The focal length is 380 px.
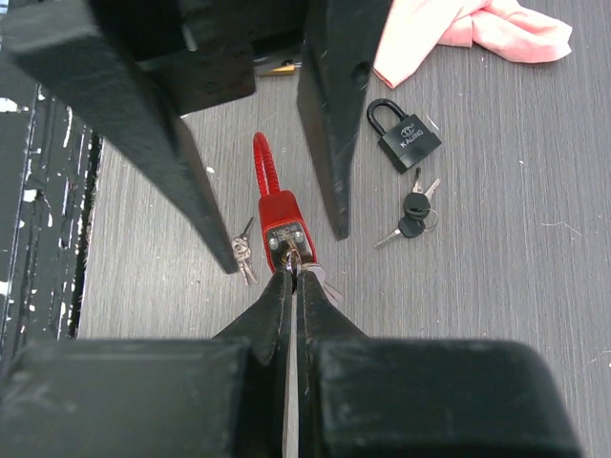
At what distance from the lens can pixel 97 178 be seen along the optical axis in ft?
1.30

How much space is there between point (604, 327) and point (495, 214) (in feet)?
0.62

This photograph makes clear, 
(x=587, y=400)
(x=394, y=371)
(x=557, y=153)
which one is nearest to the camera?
(x=394, y=371)

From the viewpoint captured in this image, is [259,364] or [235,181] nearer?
[259,364]

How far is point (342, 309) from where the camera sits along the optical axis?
1.339 feet

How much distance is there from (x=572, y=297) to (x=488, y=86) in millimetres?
279

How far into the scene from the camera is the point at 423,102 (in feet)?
1.50

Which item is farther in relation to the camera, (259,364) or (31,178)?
(31,178)

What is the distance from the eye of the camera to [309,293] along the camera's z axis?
0.11 m

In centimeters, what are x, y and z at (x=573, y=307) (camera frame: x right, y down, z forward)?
(32.6, 8.9, 44.4)

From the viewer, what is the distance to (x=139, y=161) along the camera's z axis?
0.402 ft

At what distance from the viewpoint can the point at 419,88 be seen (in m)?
0.46

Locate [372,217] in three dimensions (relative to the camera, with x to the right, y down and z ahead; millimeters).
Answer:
(82, -18, 428)

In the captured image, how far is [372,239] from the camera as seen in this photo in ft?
1.39

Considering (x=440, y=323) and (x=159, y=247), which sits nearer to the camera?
(x=159, y=247)

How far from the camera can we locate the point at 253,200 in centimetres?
41.3

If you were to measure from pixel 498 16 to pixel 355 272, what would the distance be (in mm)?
363

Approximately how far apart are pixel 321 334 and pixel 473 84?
48.9 centimetres

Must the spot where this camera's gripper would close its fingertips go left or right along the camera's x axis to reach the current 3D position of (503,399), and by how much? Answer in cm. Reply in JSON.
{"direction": "right", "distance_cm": 1.9}

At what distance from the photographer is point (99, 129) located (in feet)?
0.36

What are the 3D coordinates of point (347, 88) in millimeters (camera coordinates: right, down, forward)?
(16, -48, 124)

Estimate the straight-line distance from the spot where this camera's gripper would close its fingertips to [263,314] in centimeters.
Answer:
5.4

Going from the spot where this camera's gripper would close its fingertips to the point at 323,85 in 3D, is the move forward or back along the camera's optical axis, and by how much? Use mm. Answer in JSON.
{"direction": "back", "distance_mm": 29}

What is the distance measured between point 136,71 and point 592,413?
560 mm

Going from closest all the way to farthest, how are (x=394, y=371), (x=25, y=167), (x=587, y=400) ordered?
(x=394, y=371) → (x=25, y=167) → (x=587, y=400)

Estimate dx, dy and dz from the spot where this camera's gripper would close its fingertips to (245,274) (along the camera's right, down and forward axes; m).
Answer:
(-0.056, 0.026, 0.251)

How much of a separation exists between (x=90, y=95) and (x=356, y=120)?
0.08 meters
